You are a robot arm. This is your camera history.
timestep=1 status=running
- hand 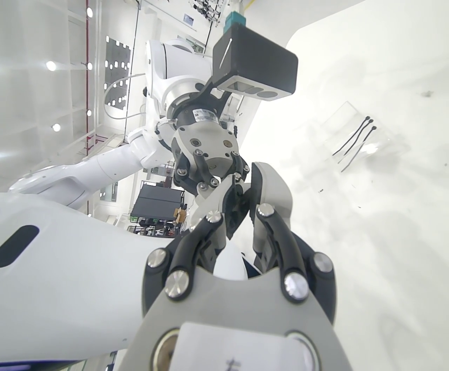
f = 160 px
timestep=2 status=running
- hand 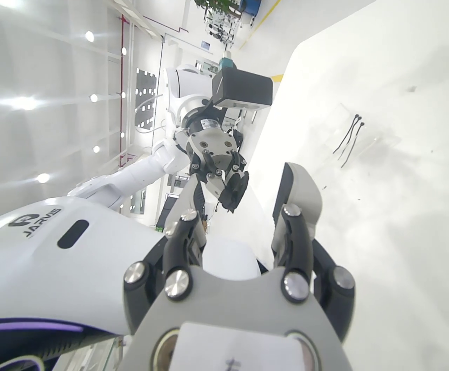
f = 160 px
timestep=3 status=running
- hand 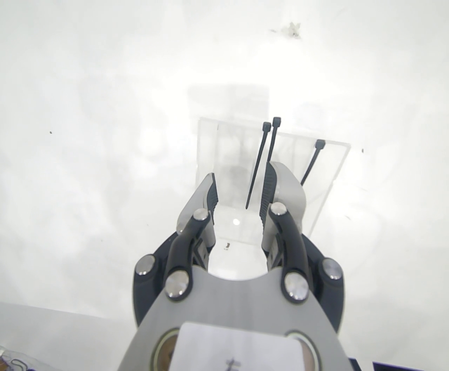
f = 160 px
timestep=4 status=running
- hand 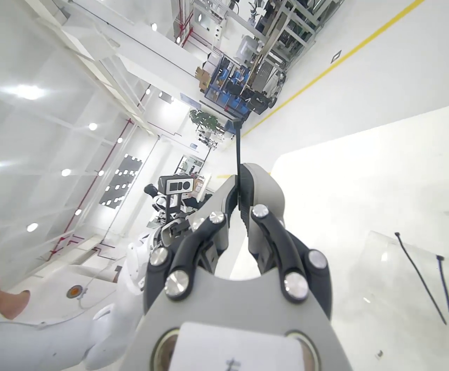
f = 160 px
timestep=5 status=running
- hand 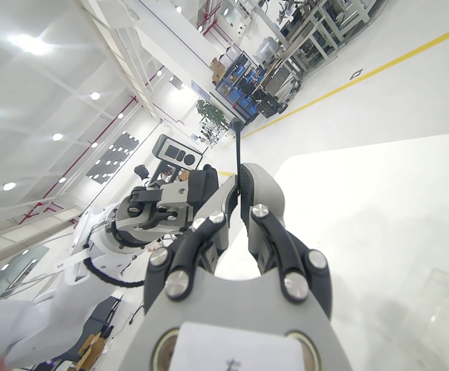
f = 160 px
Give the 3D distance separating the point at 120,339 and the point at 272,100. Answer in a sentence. That's roughly 5482 mm.
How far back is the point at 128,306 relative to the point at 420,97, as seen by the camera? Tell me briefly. Roughly 2285 mm farther from the camera.
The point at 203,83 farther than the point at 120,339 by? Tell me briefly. About 2177 mm further away.
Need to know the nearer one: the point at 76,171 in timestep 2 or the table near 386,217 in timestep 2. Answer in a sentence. I'd say the table near 386,217 in timestep 2.
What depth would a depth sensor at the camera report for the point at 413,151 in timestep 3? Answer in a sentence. That's 128 mm.
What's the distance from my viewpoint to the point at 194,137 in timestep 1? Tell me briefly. Estimated at 176 mm.
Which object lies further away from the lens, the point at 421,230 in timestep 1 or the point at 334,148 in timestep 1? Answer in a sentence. The point at 334,148 in timestep 1 is further away.
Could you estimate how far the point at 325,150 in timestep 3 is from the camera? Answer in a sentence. It's roughly 135 mm from the lens.
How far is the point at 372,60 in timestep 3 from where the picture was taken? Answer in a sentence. The point at 372,60 in timestep 3 sits about 110 mm away.
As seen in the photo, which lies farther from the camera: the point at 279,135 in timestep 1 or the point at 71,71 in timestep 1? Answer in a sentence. It would be the point at 71,71 in timestep 1.
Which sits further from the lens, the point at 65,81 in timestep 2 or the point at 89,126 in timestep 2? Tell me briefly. The point at 89,126 in timestep 2, by depth.
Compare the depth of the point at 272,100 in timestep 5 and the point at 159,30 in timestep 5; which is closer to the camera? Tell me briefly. Looks like the point at 272,100 in timestep 5.
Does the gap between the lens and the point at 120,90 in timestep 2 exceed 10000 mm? No.
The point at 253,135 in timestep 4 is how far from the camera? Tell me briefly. Close to 3949 mm.
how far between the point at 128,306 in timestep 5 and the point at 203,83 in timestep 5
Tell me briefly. roughly 5976 mm
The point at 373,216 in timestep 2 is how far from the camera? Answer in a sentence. It's about 248 mm away.
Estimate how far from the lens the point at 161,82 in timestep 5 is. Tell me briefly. Close to 7399 mm.
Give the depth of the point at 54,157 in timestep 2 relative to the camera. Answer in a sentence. The camera is 5208 mm from the point at 54,157 in timestep 2.
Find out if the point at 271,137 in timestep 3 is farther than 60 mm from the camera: Yes.
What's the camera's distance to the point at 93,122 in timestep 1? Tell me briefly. 7102 mm or so.
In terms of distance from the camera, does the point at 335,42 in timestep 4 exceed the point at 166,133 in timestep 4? No.
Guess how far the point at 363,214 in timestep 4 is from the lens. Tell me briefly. 297 mm from the camera.
